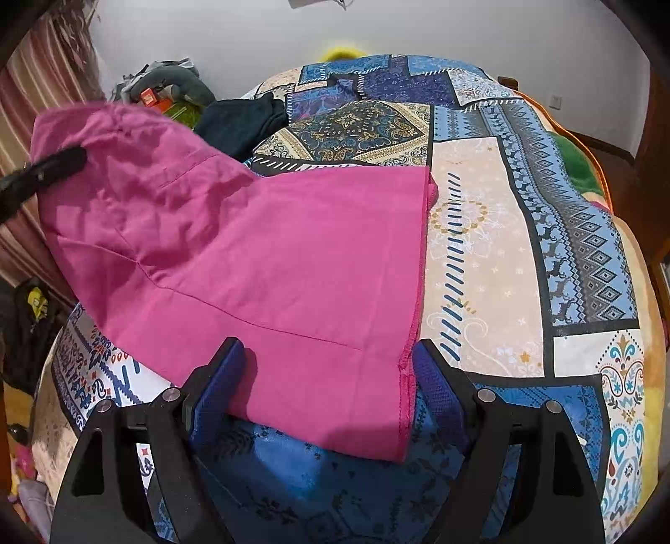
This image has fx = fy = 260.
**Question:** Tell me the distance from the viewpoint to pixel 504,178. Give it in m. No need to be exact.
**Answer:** 0.22

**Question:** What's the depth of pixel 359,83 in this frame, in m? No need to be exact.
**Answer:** 0.48

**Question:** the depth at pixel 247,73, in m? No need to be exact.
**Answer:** 1.16

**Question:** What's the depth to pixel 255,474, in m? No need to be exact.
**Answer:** 0.08

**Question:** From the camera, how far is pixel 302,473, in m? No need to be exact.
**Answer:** 0.08

